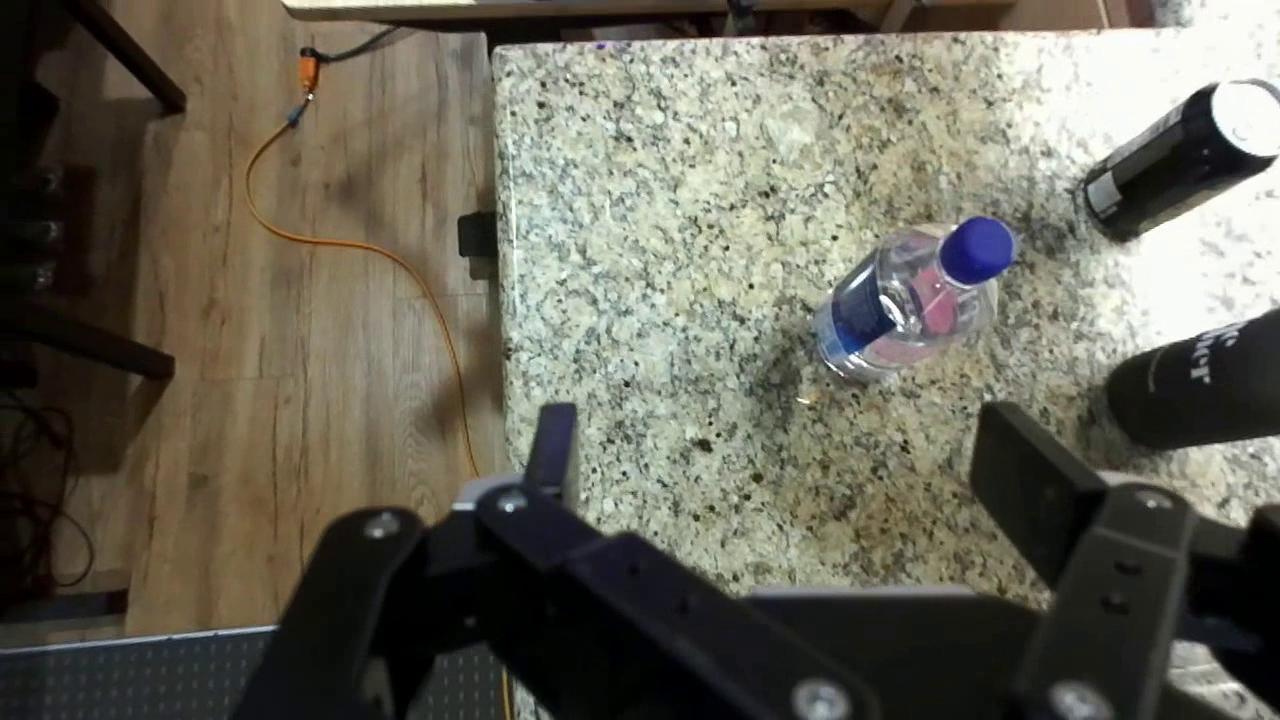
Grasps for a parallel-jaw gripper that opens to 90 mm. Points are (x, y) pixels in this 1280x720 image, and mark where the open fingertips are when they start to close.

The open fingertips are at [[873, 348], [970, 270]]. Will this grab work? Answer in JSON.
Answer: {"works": false, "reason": "finger_hits_object"}

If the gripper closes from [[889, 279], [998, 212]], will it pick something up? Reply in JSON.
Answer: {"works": true}

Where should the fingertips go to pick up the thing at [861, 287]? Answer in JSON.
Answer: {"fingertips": [[914, 203], [1002, 332]]}

